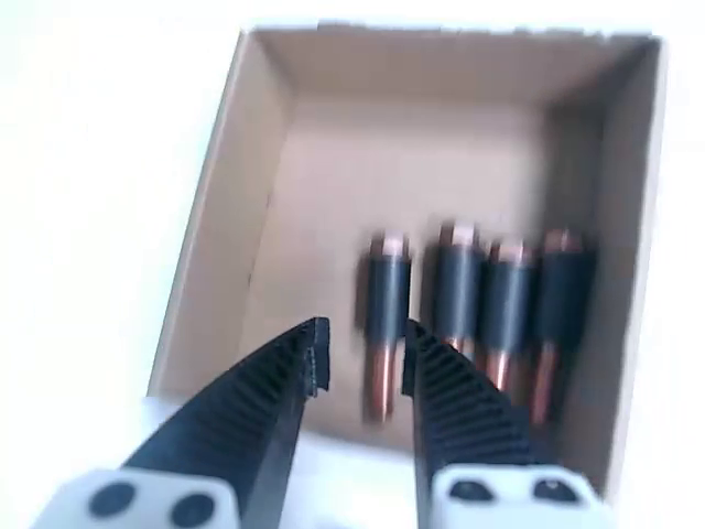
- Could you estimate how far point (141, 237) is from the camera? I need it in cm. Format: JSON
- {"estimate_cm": 25.0}
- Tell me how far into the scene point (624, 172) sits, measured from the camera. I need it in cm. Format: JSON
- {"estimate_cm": 17.1}
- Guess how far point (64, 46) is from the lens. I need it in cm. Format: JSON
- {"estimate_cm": 29.2}
